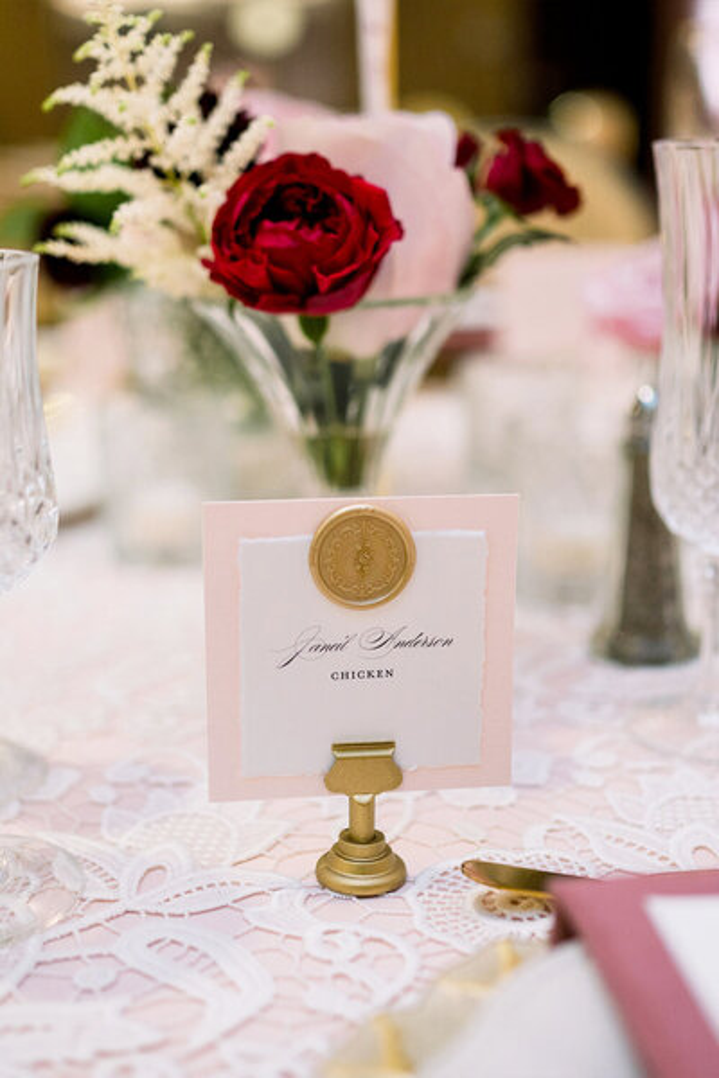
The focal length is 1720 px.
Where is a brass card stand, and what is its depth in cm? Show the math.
Location: (362, 836)
Edge pixels: (360, 897), (363, 742)
Apparent span = sqrt((363 - 360)^2 + (897 - 742)^2) = 155 px
Real span: about 3.8 cm
Distance = focal length * real span / apparent span = 1720 * 3.8 / 155 = 42.2 cm
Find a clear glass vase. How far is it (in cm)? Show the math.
Location: (338, 379)
Edge pixels: (238, 362), (417, 383)
Apparent span = sqrt((417 - 238)^2 + (383 - 362)^2) = 180 px
Real span: about 5.7 cm
Distance = focal length * real span / apparent span = 1720 * 5.7 / 180 = 54.5 cm
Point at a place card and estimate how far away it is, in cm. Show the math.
Location: (358, 640)
Edge pixels: (207, 680), (513, 597)
Apparent span = sqrt((513 - 207)^2 + (680 - 597)^2) = 317 px
Real span: about 7.7 cm
Distance = focal length * real span / apparent span = 1720 * 7.7 / 317 = 41.8 cm
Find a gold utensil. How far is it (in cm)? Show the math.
Location: (513, 877)
Edge pixels: (462, 870), (585, 877)
Apparent span = sqrt((585 - 462)^2 + (877 - 870)^2) = 123 px
Real span: about 3.0 cm
Distance = focal length * real span / apparent span = 1720 * 3.0 / 123 = 42.0 cm
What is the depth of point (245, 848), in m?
0.449
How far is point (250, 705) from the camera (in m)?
0.415
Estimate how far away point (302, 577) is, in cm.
41.0
